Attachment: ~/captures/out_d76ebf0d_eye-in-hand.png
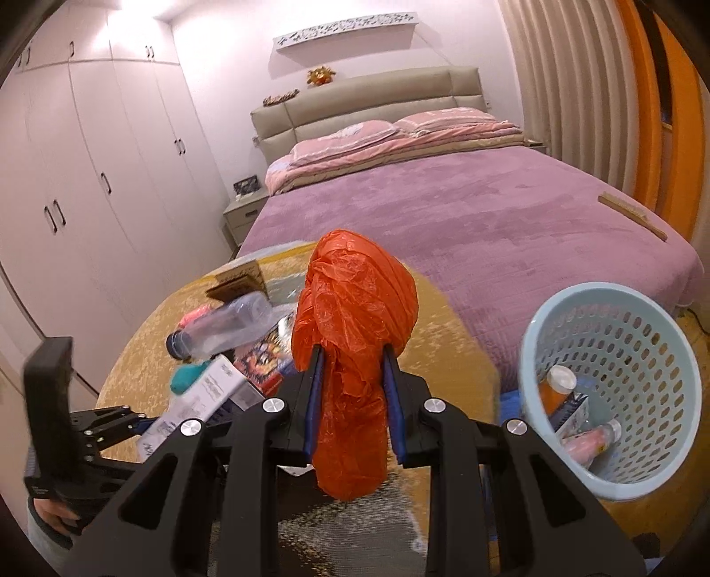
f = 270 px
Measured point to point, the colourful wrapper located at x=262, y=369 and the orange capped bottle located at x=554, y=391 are 385 millimeters apart.
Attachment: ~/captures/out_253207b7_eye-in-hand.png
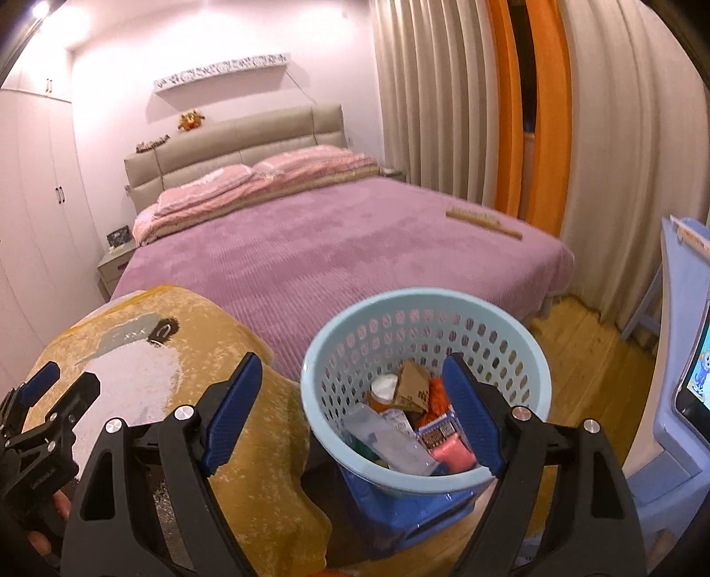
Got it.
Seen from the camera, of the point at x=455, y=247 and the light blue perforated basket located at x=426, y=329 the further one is the point at x=455, y=247.
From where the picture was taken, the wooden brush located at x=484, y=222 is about 977 millimeters away.
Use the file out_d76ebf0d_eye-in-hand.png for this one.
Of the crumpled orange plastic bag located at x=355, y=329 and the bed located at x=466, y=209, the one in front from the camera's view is the crumpled orange plastic bag.
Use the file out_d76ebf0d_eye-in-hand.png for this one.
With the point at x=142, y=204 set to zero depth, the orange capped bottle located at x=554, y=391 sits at -877 millimeters.
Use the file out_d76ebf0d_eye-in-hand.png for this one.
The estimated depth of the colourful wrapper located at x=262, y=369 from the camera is 246 millimeters.
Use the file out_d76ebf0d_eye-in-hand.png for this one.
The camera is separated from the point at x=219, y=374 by 193 millimeters.
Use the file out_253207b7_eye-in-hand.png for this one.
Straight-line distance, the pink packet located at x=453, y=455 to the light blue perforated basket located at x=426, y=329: 187 millimeters.
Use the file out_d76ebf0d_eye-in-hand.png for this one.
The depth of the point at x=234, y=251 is 2226 millimeters.
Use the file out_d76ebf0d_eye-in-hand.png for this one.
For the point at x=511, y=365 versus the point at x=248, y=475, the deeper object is the point at x=511, y=365.
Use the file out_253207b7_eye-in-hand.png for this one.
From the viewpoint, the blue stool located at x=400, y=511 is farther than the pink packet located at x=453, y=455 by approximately 45 millimeters.
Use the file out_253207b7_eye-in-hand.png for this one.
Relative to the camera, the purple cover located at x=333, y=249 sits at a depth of 900 millimeters.
